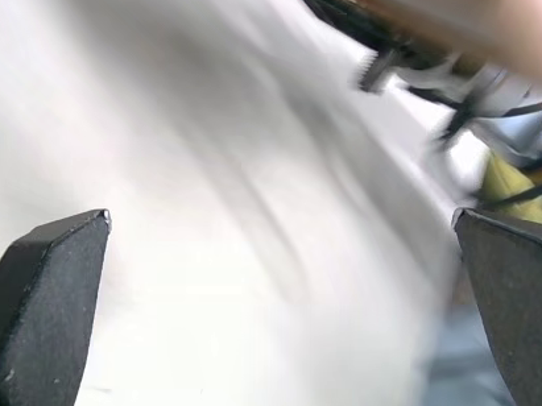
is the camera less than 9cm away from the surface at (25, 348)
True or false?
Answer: true
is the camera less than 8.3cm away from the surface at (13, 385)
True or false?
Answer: true
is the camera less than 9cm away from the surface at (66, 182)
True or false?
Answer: false
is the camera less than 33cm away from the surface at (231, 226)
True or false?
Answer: true
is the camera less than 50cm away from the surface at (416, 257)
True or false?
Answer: true
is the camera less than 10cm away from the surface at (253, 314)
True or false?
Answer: false
